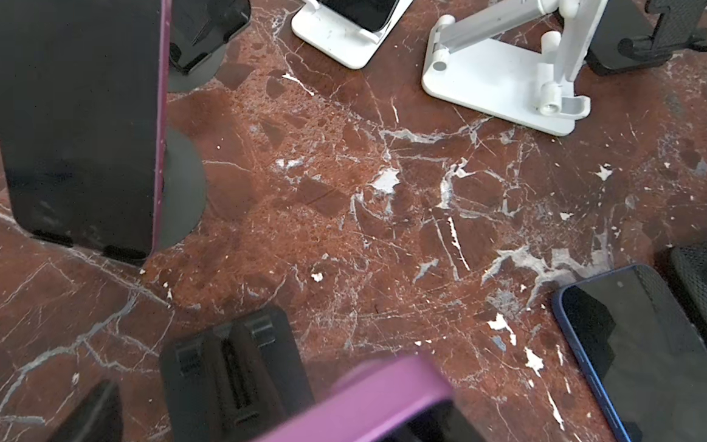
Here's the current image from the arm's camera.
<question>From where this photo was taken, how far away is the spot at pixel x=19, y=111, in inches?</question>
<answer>Approximately 5.4 inches.</answer>
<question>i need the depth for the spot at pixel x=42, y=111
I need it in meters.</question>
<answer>That's 0.137 meters.</answer>
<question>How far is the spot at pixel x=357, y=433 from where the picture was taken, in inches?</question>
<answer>The camera is 2.7 inches from the spot at pixel x=357, y=433.</answer>
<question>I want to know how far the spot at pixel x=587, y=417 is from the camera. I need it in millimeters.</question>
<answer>That's 265 millimeters.</answer>
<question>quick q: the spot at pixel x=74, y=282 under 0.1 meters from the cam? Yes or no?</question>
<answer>No.</answer>
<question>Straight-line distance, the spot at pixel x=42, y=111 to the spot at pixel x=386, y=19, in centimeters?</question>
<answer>Roughly 22.1 centimeters.</answer>
